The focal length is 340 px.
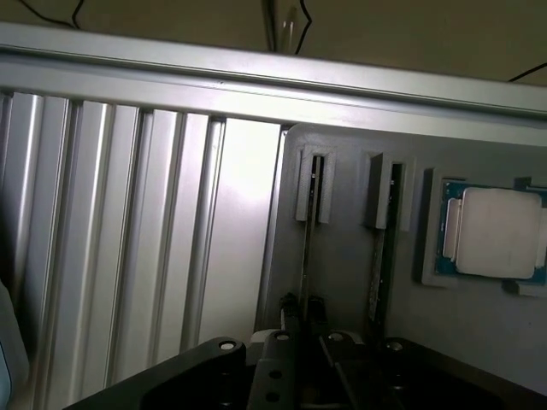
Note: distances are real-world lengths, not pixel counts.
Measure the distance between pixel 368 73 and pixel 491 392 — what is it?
0.153 metres

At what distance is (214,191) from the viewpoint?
0.185 m

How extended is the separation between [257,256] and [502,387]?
4.81 inches

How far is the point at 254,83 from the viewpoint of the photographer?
18.4cm

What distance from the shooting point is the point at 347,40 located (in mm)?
1030

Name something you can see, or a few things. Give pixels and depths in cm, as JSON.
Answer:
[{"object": "ram", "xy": [306, 244], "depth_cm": 16.9}, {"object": "holder", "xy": [342, 257], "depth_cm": 17.3}]

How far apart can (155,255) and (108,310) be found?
4.1 cm

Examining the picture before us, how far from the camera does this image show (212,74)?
0.597ft

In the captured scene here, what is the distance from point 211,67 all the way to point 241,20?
997 millimetres

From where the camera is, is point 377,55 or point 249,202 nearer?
point 249,202

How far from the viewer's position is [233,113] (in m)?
0.181

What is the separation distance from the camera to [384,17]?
102.9 cm

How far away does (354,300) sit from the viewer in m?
0.173

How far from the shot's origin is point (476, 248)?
0.159 m

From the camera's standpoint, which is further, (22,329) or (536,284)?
(22,329)

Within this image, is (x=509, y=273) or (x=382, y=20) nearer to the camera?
(x=509, y=273)

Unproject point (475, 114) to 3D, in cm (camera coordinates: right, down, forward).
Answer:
(11.0, -5.1, 18.1)

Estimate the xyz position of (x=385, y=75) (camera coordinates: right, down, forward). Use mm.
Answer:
(60, -71, 178)
